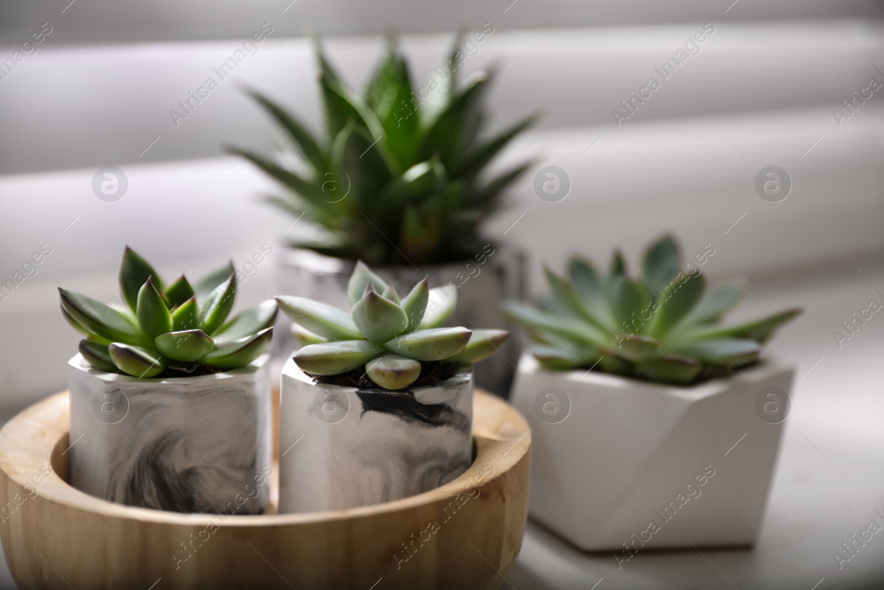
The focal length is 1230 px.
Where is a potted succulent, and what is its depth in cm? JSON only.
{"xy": [400, 193], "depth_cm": 46.3}
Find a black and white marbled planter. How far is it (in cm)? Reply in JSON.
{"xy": [172, 439], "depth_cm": 37.1}
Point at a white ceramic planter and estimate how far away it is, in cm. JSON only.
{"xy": [652, 457], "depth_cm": 40.9}
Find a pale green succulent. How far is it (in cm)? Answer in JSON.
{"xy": [642, 321], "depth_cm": 43.0}
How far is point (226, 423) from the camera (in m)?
0.376
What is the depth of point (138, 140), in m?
0.521
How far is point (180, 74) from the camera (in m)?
0.534
